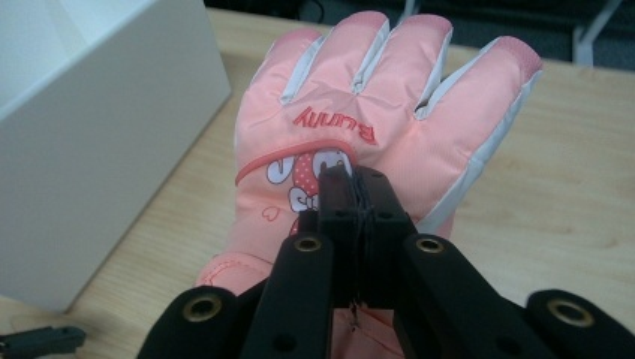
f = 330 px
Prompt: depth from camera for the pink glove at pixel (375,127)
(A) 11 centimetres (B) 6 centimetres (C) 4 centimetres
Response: (A) 11 centimetres

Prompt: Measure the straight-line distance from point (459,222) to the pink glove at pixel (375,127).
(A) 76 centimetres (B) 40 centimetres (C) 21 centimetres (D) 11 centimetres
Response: (C) 21 centimetres

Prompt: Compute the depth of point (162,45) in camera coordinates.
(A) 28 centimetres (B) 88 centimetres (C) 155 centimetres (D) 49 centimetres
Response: (A) 28 centimetres

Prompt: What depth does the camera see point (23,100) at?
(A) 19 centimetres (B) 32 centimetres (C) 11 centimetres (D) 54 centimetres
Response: (A) 19 centimetres

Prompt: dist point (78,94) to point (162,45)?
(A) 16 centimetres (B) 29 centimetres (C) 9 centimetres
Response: (C) 9 centimetres

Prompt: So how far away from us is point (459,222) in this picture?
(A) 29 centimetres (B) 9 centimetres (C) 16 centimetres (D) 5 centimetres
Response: (A) 29 centimetres

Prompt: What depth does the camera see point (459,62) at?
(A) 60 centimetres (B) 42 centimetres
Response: (B) 42 centimetres

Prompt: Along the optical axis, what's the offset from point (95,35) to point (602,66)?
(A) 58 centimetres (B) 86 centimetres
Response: (B) 86 centimetres

